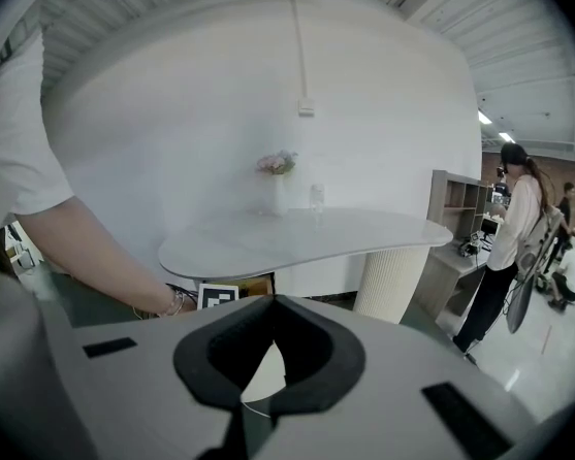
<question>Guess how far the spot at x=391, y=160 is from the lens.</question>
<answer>0.863 m.</answer>
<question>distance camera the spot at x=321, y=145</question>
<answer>0.806 m.</answer>
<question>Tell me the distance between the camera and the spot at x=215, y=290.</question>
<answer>0.232 m.</answer>
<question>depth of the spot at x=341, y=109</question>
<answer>0.744 m.</answer>
